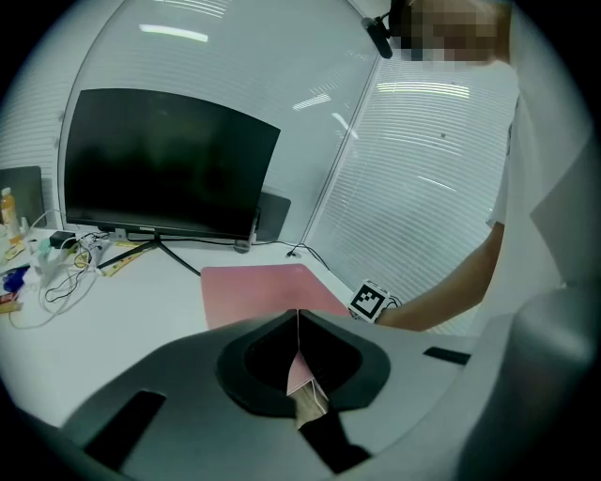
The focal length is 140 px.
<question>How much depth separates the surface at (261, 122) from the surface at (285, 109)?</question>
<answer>159 mm</answer>
